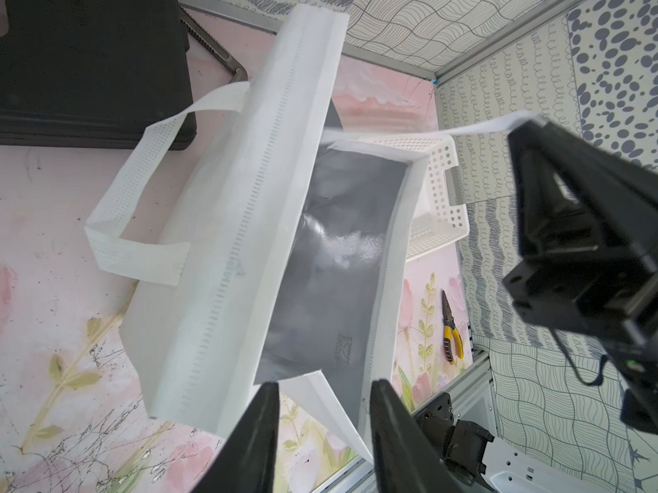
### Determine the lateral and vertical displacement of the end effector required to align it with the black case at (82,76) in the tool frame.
left 23.5 centimetres / up 10.0 centimetres

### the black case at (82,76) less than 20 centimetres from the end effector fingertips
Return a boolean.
false

